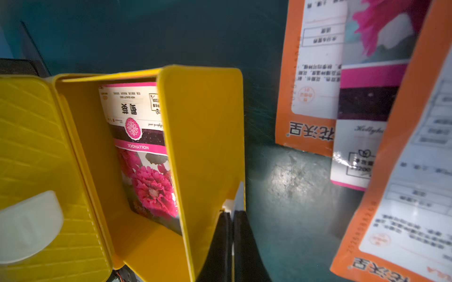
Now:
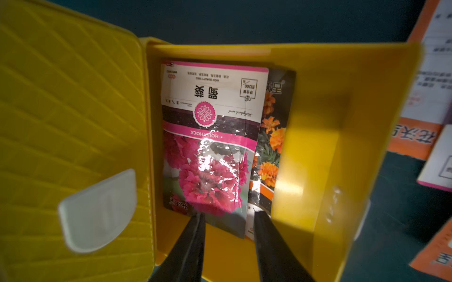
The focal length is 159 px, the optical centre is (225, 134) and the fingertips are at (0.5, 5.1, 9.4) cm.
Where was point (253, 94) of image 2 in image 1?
[159, 107]
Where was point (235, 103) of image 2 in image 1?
[150, 117]
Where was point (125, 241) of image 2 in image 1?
[64, 250]
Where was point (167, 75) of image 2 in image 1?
[102, 96]
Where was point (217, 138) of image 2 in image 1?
[147, 149]
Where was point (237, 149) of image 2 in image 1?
[165, 158]
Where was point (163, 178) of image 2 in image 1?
[124, 186]
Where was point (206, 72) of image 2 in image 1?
[125, 91]
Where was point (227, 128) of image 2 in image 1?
[152, 140]
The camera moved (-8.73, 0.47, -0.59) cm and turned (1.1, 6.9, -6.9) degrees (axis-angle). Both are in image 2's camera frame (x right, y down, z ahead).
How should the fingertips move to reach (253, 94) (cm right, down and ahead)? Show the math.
Match in image 1: (159, 107)
Lens distortion: small
With the camera's turn undone = (159, 107) rotated by (-1.1, -6.9, 6.9) degrees = (139, 99)
Shift in x = 139 - 253 = -114 px
Pixels from centre = 139 - 225 = -86 px
Depth = (focal length * move right - pixels from centre * move ahead) / shift = (159 * (-8.73) - (-86) * (-0.59)) / (-114) = (-1388.07 - 50.74) / (-114) = -1438.81 / (-114) = 12.6 cm
Right of the camera: about 2.2 cm
Down from the camera: about -3.0 cm
Offset = (right, down, depth) - fingertips = (2.2, -3.0, 12.6) - (0.5, 5.1, 9.4) = (1.7, -8.1, 3.2) cm
Between the fingers? no
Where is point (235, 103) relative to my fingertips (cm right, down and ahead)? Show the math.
Match in image 1: (150, 117)
Lens distortion: small
With the camera's turn undone = (150, 117) rotated by (-1.1, -6.9, 6.9) degrees = (128, 108)
Shift in x = 128 - 235 = -107 px
Pixels from centre = 128 - 225 = -97 px
Depth = (focal length * move right - pixels from centre * move ahead) / shift = (159 * (-8.73) - (-97) * (-0.59)) / (-107) = (-1388.07 - 57.23) / (-107) = -1445.3 / (-107) = 13.5 cm
Right of the camera: about 0.8 cm
Down from the camera: about -2.5 cm
Offset = (right, down, depth) - fingertips = (0.8, -2.5, 13.5) - (0.5, 5.1, 9.4) = (0.3, -7.6, 4.1) cm
Between the fingers? no
